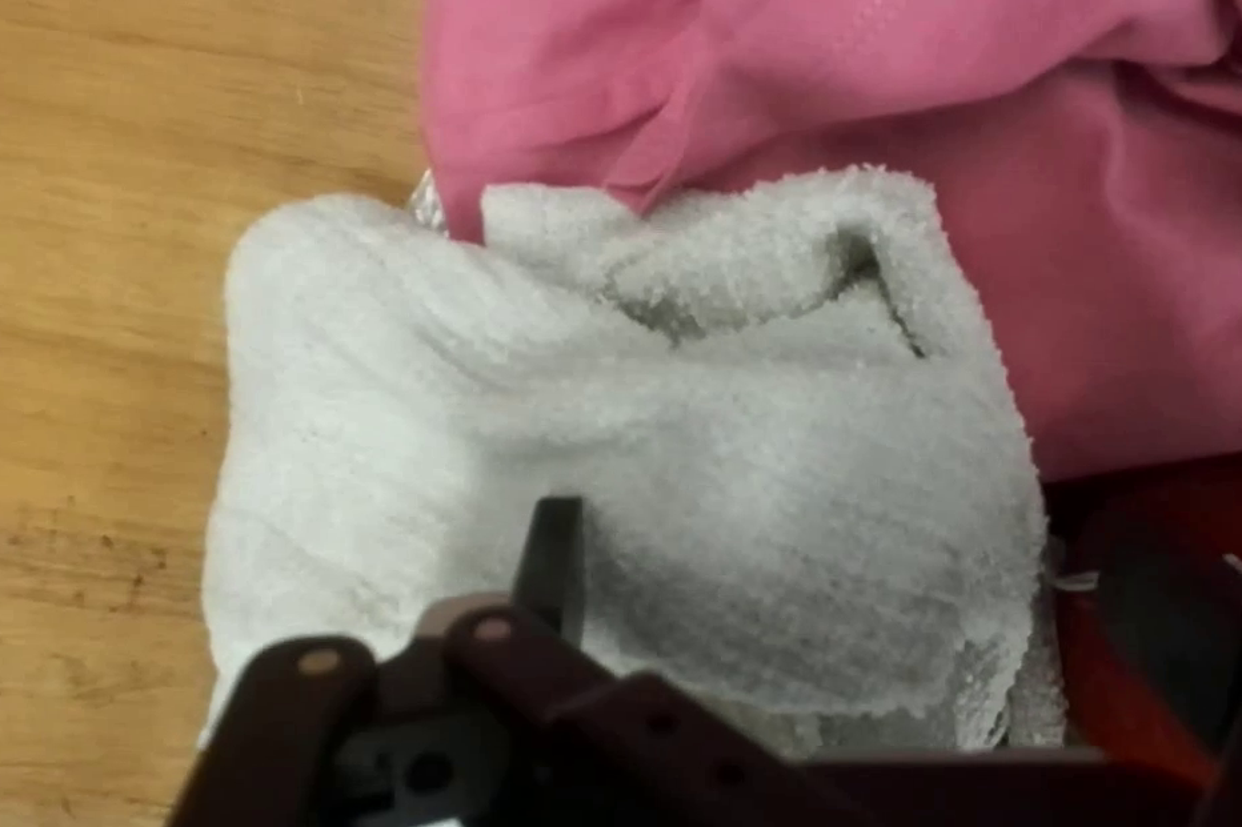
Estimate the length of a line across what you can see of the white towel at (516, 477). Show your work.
Real span ≈ 14.5 cm
Endpoints: (219, 491), (1029, 453)
Span in pixels = √((1029 − 219)² + (491 − 453)²) = 811 px
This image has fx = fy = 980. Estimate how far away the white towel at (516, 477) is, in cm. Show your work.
Depth = focal length × real span ÷ span in pixels = 980 × 14.5 ÷ 811 = 17.5 cm
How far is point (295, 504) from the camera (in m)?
0.174
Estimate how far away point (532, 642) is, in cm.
11.3
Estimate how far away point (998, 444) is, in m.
0.161
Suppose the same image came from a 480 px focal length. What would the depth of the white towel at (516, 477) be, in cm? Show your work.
Depth = focal length × real span ÷ span in pixels = 480 × 14.5 ÷ 811 = 8.6 cm
